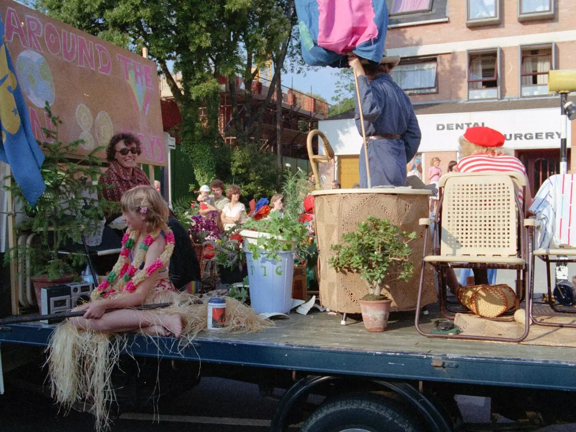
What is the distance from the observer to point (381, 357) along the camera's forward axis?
2.69 metres

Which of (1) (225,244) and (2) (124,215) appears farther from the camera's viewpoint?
(1) (225,244)

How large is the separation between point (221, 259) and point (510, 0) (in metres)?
19.0

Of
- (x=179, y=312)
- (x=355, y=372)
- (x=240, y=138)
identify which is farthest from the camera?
(x=240, y=138)

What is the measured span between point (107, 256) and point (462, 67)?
61.3ft

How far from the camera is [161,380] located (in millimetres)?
3438

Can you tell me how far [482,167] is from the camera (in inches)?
166

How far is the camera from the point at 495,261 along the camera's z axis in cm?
308

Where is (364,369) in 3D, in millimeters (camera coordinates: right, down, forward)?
(349, 704, 2714)

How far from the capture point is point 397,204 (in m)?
3.56

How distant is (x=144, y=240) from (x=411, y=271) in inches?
64.4

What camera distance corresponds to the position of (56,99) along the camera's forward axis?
4.43 m

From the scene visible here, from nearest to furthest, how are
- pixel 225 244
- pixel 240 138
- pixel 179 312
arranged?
pixel 179 312 → pixel 225 244 → pixel 240 138

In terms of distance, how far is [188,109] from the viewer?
1934cm

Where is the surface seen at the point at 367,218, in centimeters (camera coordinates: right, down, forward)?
(46, 2, 339)

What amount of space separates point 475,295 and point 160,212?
2.01 meters

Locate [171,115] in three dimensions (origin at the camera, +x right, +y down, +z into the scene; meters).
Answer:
(-4.81, -4.19, 24.45)

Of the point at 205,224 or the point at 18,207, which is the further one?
the point at 205,224

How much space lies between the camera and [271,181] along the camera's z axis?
2106 centimetres

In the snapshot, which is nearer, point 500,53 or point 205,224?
point 205,224

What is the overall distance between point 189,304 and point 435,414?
5.27 feet

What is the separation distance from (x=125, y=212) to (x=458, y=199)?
202 centimetres

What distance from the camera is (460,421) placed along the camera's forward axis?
292cm
